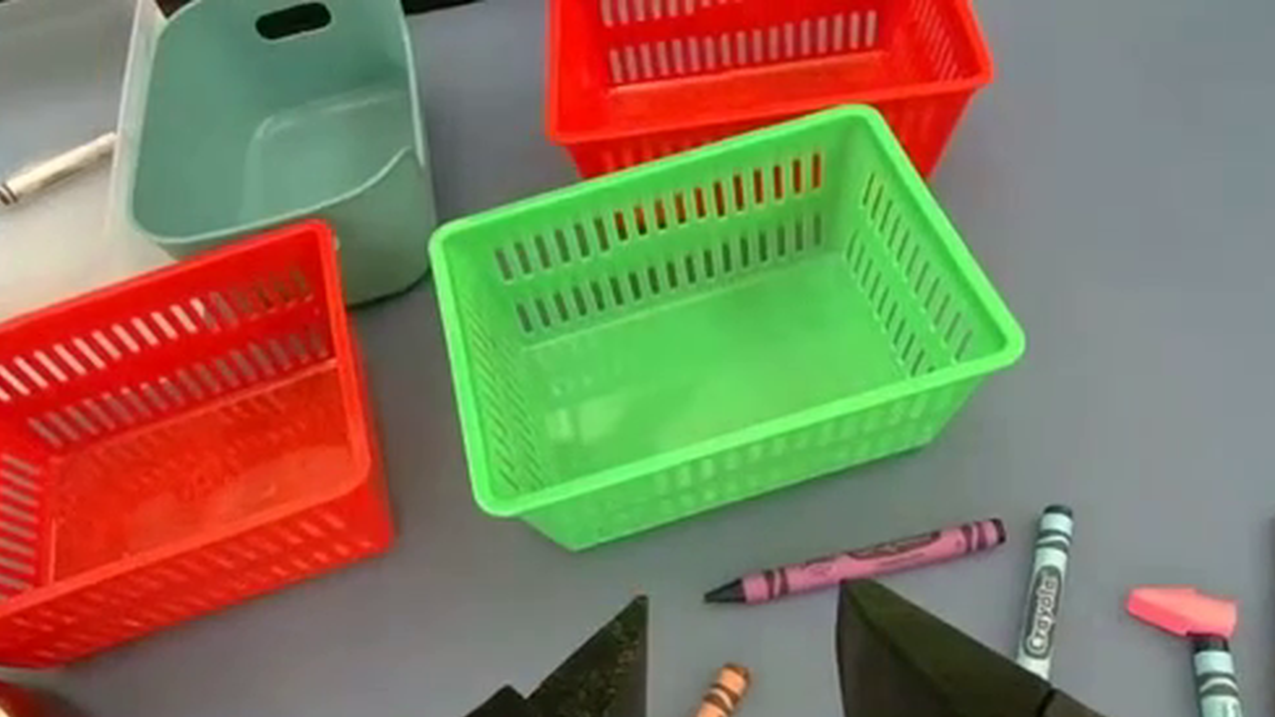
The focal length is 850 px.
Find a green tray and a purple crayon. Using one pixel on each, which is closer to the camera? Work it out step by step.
Green tray: at (728, 321), depth ≈ 30.6 cm
Purple crayon: at (926, 548), depth ≈ 25.1 cm
Depths: 25.1 < 30.6
Answer: purple crayon
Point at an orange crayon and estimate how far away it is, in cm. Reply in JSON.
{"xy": [728, 689], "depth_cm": 23.8}
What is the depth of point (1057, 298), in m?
0.294
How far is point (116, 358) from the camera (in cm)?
29.6
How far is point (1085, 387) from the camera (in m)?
0.277
